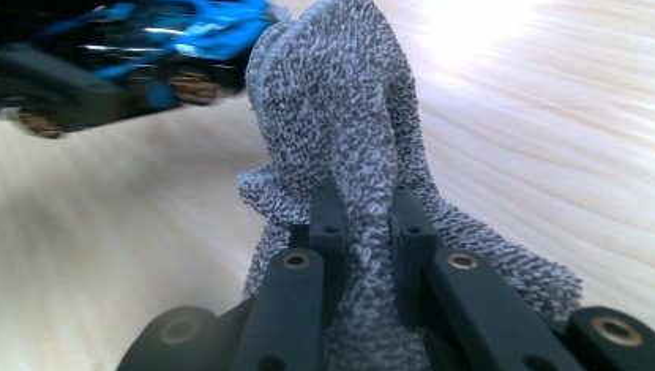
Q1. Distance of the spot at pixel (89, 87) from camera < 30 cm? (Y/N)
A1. Y

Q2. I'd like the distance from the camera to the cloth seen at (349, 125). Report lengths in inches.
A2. ~3.8 in

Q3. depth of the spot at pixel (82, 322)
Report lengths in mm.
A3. ~177 mm

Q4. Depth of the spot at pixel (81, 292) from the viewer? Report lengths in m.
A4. ~0.187 m

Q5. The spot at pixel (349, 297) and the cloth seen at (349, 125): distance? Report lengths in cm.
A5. ~4.6 cm

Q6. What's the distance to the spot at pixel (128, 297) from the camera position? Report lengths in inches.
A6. ~7.0 in

